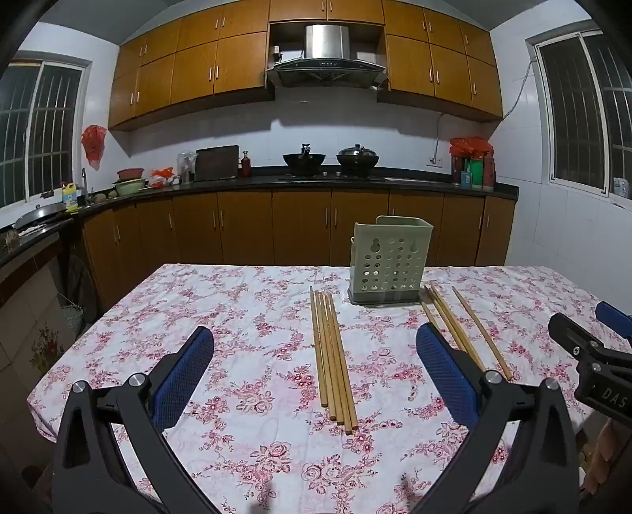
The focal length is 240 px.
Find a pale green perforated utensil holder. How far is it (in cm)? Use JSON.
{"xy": [389, 265], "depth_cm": 39.5}
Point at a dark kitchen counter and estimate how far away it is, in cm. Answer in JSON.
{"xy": [355, 180], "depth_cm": 155.9}
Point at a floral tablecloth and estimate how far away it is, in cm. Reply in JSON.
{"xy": [245, 328], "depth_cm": 34.8}
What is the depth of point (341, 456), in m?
0.16
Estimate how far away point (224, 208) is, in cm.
153.6
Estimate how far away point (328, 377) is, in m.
0.26
